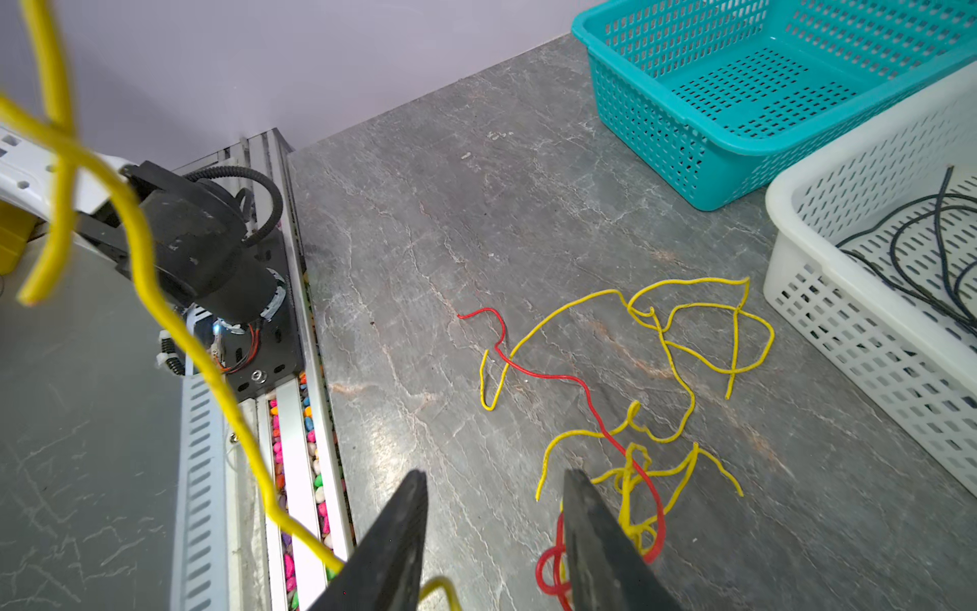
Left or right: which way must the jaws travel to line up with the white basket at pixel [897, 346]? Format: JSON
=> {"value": "right"}
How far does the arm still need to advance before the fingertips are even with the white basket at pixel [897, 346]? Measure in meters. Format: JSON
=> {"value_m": 0.101}
